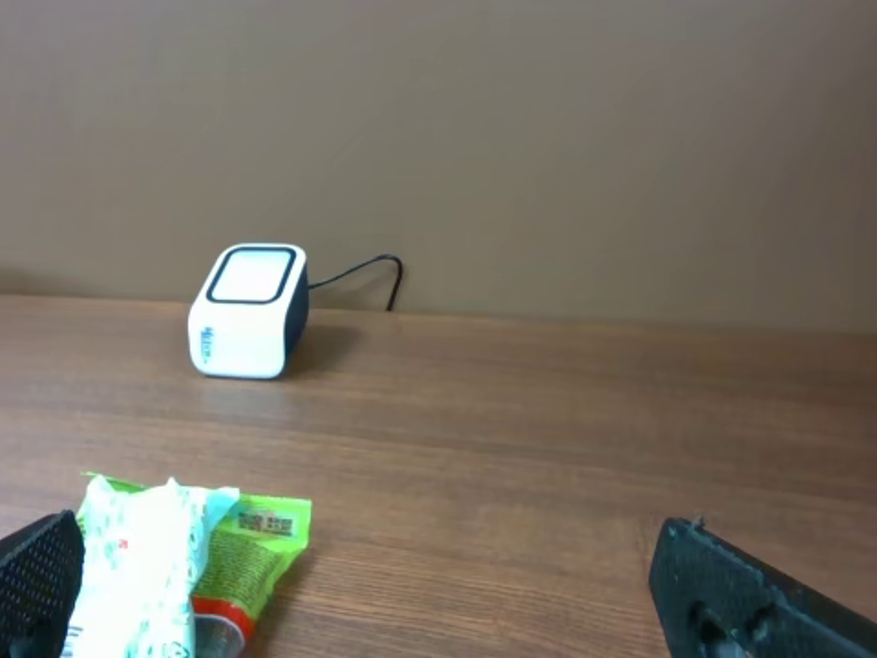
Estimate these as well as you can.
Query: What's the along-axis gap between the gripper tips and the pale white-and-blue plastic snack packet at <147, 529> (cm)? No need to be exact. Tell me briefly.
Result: 15 centimeters or so.
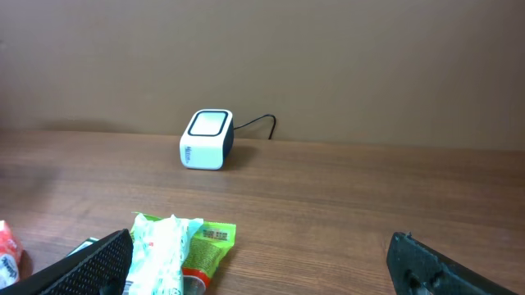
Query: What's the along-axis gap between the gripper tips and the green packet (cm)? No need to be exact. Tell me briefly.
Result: 17 centimeters or so.
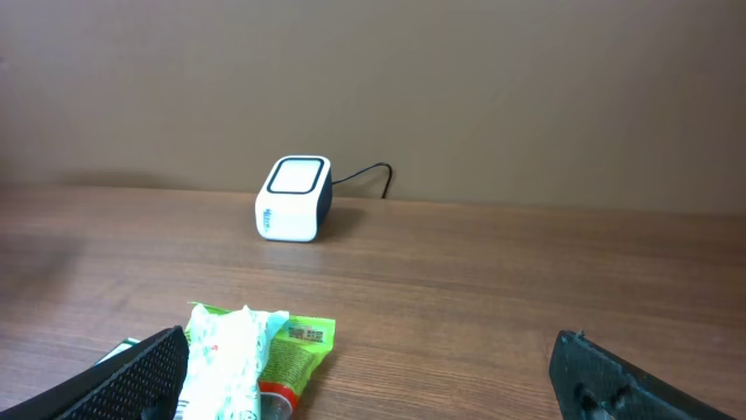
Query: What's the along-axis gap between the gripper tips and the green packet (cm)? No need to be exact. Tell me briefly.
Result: 17 centimeters or so.
